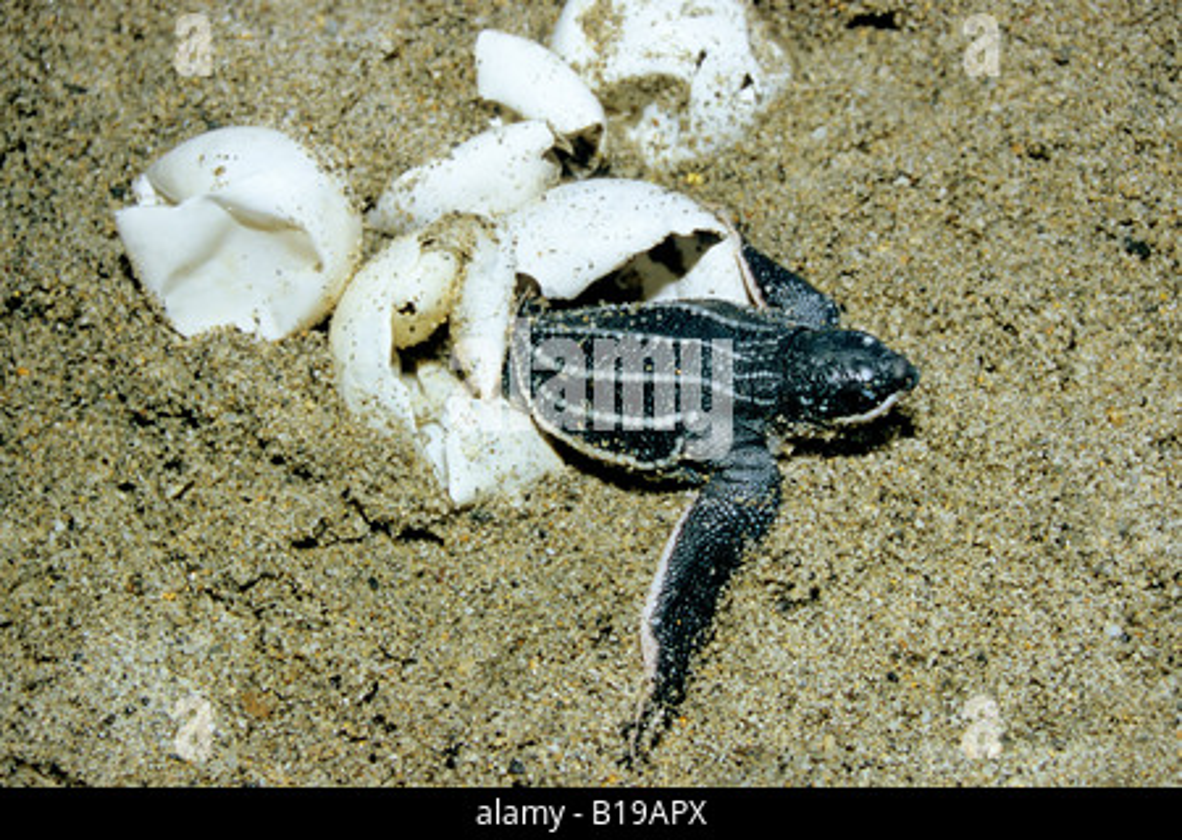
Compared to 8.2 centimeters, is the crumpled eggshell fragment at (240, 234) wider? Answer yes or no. no
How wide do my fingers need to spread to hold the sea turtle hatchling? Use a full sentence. For the sea turtle hatchling, the width is 9.7 centimeters.
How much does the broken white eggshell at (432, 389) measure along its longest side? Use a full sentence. Measured along its longest side, the broken white eggshell at (432, 389) is about 5.3 centimeters.
